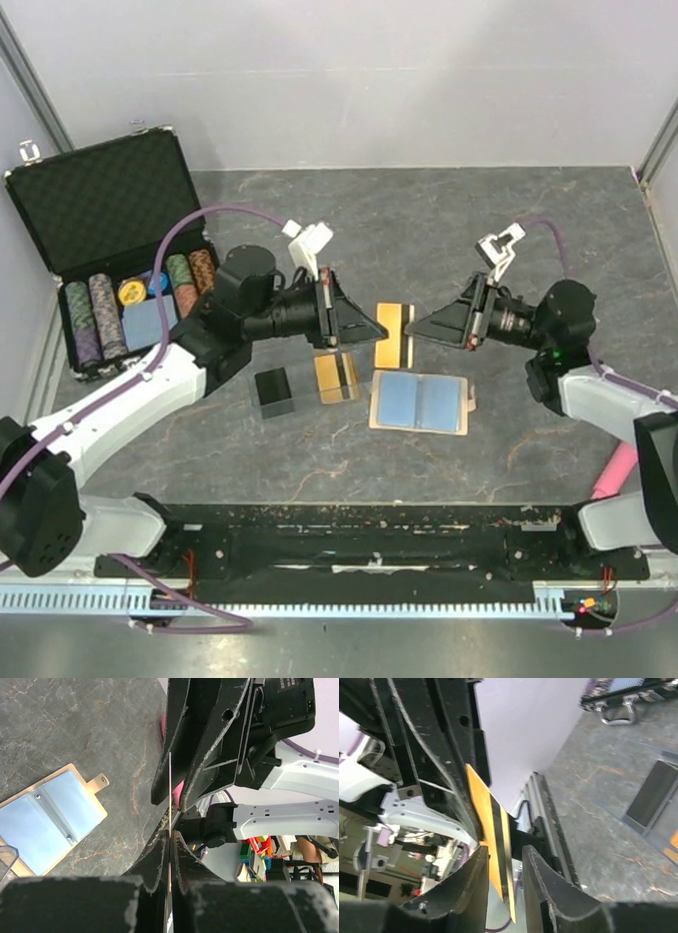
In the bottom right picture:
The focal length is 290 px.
- Can you tell how far the card @ (493, 823) is from the camera?
- 15.5 cm
- Guess how far the spot at (455, 851) is from the lens.
- 146.9 cm
- Tell me how much more distant the spot at (443, 875) is than the spot at (647, 824).
- 118.5 cm
- Find the distance between the spot at (624, 765) and the camera.
- 46.9 cm
- How much distance separates the camera from the spot at (581, 842)?
- 50.4 cm
- Who's farther from the camera here, the spot at (526, 787) or the spot at (610, 865)?
- The spot at (526, 787)
- What is the true 3D distance from the card @ (493, 823) to the spot at (443, 875)?
- 149.7 cm
